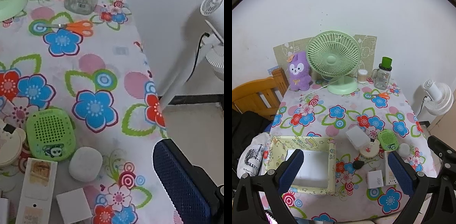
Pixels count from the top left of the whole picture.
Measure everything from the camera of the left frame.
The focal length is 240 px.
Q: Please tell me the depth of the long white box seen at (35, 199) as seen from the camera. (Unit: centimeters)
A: 29.8
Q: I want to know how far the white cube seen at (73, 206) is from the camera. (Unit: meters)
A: 0.303
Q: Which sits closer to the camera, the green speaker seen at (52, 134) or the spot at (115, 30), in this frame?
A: green speaker seen at (52, 134)
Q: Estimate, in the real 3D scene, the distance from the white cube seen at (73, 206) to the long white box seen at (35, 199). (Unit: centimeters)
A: 5.3
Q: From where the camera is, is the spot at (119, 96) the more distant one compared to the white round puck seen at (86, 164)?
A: yes
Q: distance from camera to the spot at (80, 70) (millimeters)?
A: 446
